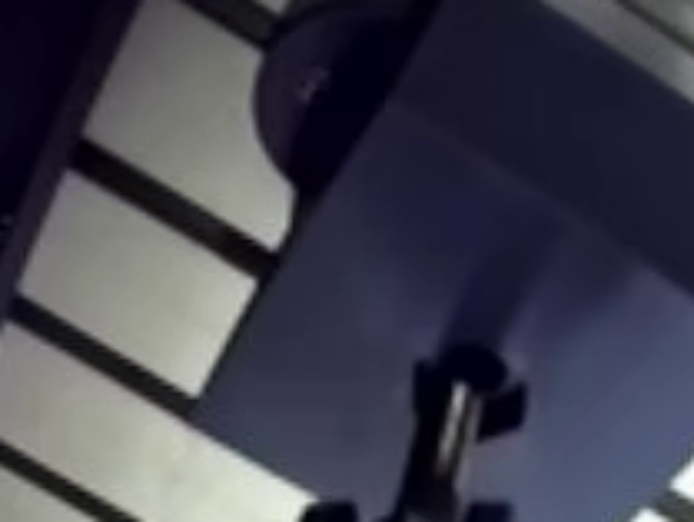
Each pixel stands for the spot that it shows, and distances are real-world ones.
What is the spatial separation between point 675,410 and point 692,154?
0.169ft

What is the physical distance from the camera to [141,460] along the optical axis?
1.082 ft

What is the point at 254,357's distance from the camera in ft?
0.690

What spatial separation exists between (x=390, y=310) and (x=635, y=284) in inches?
1.52

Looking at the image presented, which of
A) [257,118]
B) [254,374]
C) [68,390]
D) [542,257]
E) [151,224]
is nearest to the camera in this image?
[542,257]

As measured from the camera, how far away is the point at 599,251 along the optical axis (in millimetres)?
186

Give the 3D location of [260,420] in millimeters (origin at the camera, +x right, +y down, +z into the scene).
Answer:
(-15, 27, 217)

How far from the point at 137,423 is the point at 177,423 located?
0.011m

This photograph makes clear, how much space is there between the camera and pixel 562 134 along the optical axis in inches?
7.91

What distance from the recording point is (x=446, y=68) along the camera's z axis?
19.8 cm

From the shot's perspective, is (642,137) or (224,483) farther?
(224,483)

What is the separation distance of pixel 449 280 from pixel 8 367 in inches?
6.58

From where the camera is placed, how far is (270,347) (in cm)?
20.8

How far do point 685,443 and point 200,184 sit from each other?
0.418 ft

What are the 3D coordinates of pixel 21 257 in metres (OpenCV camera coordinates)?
(-0.075, -0.002, 0.287)

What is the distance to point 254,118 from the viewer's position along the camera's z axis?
0.258 m

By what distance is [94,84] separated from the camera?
0.255 metres

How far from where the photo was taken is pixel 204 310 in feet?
0.979

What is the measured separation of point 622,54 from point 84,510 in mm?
197

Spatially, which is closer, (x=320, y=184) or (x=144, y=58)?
(x=320, y=184)

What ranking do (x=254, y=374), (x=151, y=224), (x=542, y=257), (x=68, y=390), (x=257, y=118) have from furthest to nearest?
(x=68, y=390)
(x=151, y=224)
(x=257, y=118)
(x=254, y=374)
(x=542, y=257)

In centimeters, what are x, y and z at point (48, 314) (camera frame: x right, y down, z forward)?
(-7.6, 1.2, 31.5)

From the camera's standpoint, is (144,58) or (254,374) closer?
(254,374)
